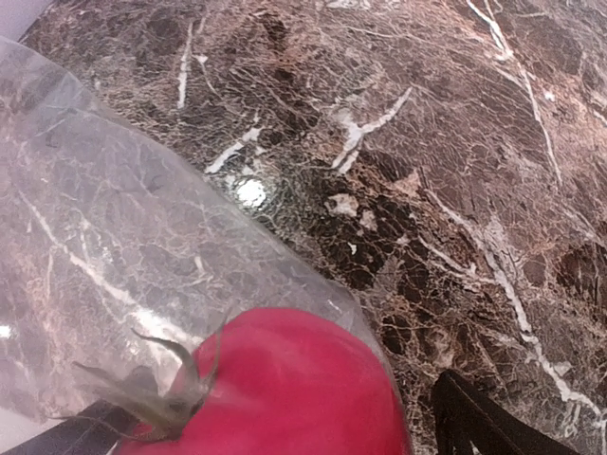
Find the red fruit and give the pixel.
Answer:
(285,389)

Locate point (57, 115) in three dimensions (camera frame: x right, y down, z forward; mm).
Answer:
(-207, -99, 219)

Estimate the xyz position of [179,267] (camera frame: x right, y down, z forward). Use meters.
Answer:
(-0.063, 0.022, 0.171)

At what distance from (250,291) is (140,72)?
0.184 m

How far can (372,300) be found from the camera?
15.1 centimetres

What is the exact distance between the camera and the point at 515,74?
162 millimetres

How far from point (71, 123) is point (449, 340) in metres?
0.302

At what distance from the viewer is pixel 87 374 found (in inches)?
6.56

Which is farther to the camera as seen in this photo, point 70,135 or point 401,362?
point 70,135

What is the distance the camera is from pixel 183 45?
207mm

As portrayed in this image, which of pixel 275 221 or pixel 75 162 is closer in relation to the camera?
pixel 275 221

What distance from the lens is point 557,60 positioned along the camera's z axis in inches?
6.25

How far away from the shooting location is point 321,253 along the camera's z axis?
16.0 centimetres

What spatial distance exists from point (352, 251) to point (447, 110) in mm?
99

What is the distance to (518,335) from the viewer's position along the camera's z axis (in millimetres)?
134

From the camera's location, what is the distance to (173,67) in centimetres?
20.3

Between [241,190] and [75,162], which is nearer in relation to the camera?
[241,190]

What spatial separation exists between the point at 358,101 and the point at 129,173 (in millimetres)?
149
